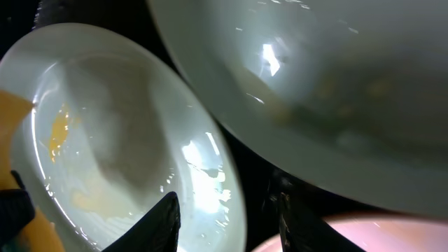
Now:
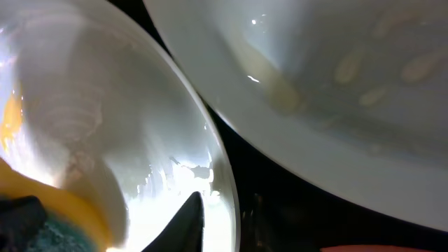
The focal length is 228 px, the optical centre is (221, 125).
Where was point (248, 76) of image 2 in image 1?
[245, 94]
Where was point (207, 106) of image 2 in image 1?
[215, 119]
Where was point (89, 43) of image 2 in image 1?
[120, 72]
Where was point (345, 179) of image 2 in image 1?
[326, 173]
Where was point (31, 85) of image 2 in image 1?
[74, 106]
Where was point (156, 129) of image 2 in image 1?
[174, 138]
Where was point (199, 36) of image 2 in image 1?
[205, 66]
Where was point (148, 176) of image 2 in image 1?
[169, 176]
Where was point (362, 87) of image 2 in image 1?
[333, 99]
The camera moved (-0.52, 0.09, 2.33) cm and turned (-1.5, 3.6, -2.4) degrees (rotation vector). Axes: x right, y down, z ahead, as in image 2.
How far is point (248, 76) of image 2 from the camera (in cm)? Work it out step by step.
Match in image 1: (245, 94)
Lens distortion: small
Without the rotation = (245, 94) rotated by (1.5, -3.6, 2.4) degrees = (232, 89)
Shift in x = 232 - 248 = -16 px
Pixels from centre = 232 - 221 = 11 px
Depth = (focal length · move right - pixels from centre · move ahead) / shift = (228 · (-0.52) - 11 · 2.33) / (-16) = (-118.56 - 25.63) / (-16) = -144.19 / (-16) = 9.0 cm
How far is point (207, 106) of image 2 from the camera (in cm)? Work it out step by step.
Match in image 1: (215, 119)
Lens distortion: small
Without the rotation = (215, 119) rotated by (1.5, -3.6, 2.4) degrees = (201, 112)
Shift in x = 201 - 207 = -6 px, too small to triangulate
Depth by eye ≈ 9.2 cm
